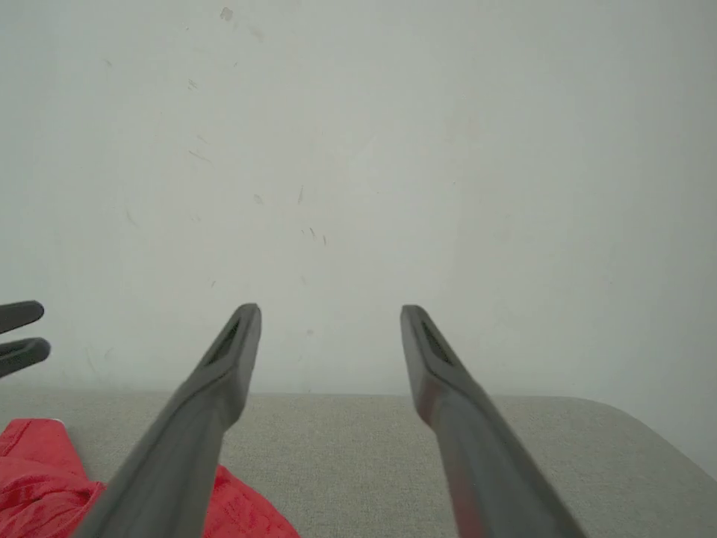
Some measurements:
- depth reading for the point at [353, 210]: 0.539 m.
- the point at [278, 261] distance from lens: 0.559 m.
- camera depth of the point at [473, 82]: 0.504 m.
- sensor-to-point at [511, 152] distance: 0.527 m.
